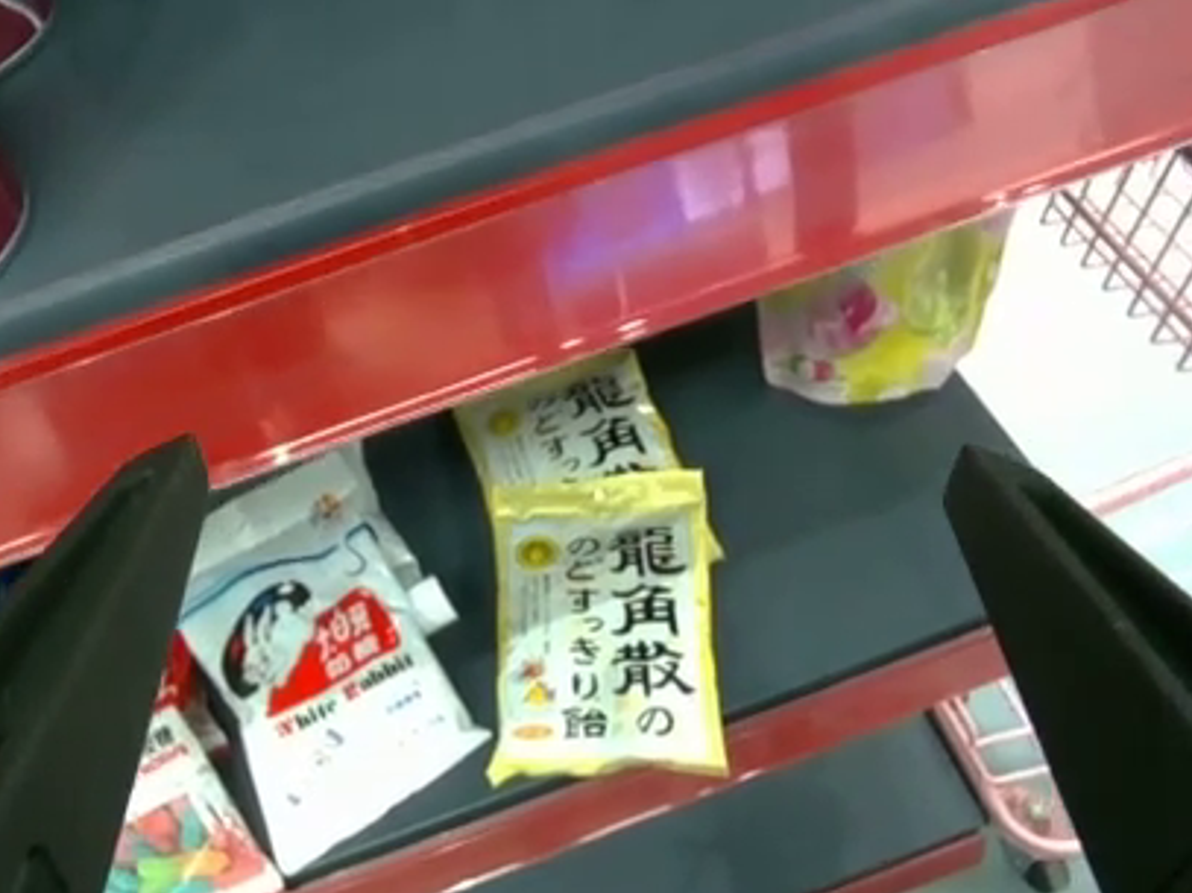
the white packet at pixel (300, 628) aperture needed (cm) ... 12
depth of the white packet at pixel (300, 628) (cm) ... 58
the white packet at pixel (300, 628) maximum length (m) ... 0.18
